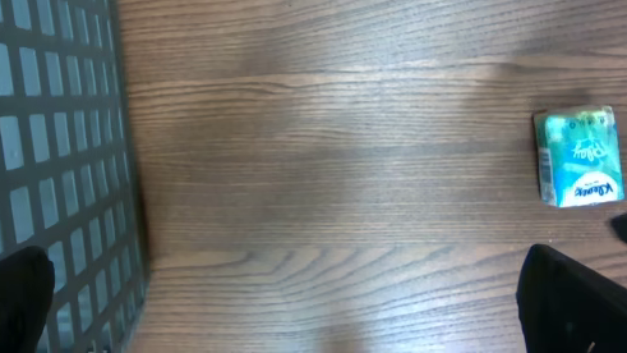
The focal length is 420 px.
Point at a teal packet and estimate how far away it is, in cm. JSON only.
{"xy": [576, 131], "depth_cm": 31.9}
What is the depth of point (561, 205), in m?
0.327
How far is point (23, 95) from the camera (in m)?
0.205
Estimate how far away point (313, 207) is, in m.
0.375
